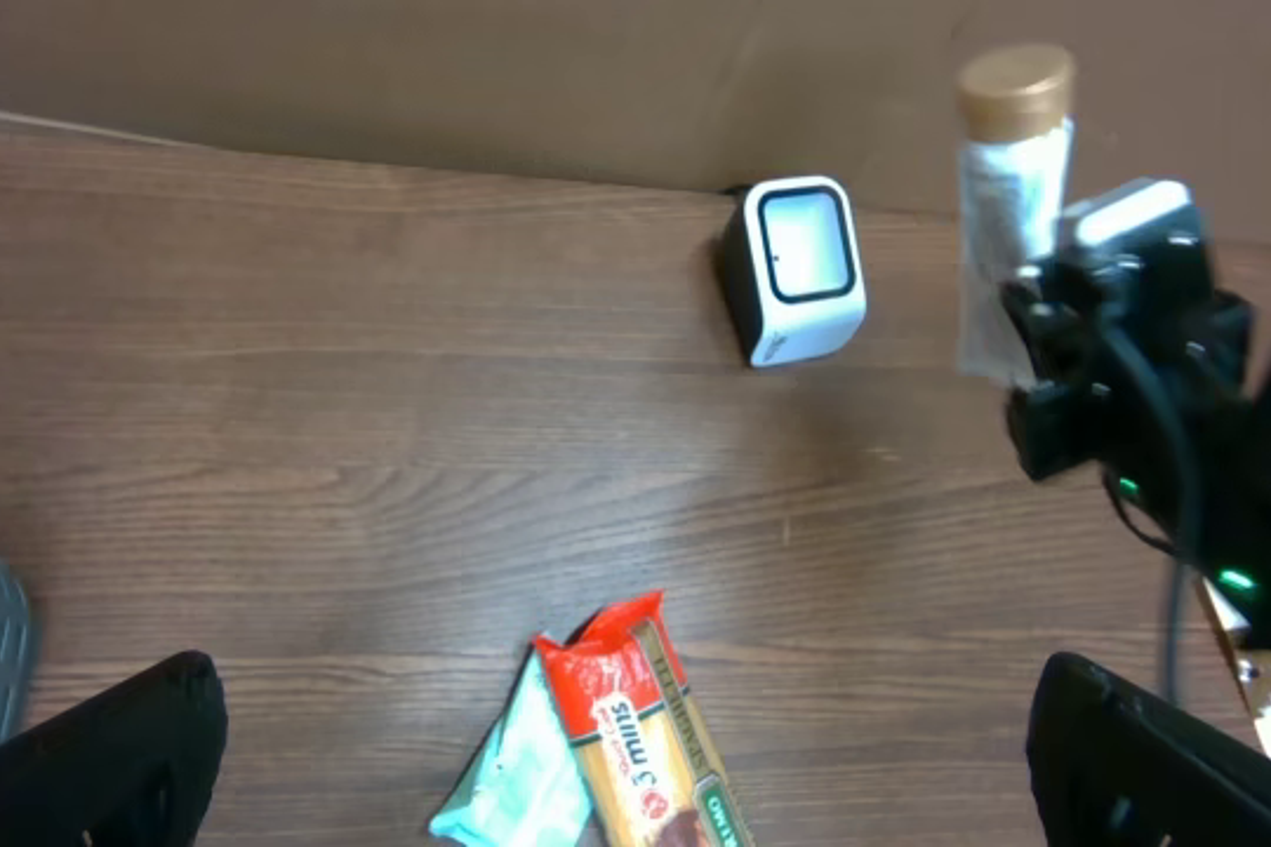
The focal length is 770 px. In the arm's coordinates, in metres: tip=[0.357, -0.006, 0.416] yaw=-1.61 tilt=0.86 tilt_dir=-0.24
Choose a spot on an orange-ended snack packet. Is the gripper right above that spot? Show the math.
Orange-ended snack packet: at (636, 728)
Going straight down, the gripper lands at: (464, 721)
Error right in the picture ≈ 0.105 m
Error up in the picture ≈ -0.003 m
Picture right, in the arm's axes = (cos(yaw), sin(yaw)) = (cos(-1.61), sin(-1.61)) = (-0.039, -0.999)
Picture up, in the arm's axes = (-sin(yaw), cos(yaw)) = (0.999, -0.039)
Move = error right × picture right + error up × picture up = 0.105 × (-0.039, -0.999) + (-0.003) × (0.999, -0.039) = (-0.007, -0.105) m
Target = tip + move = (0.357, -0.006) + (-0.007, -0.105) = (0.350, -0.111) m
Distance to move = √((-0.007)² + (-0.105)²) = 0.105 m
Lined up (within 0.02 m)? 0.105 ≥ 0.02, so no
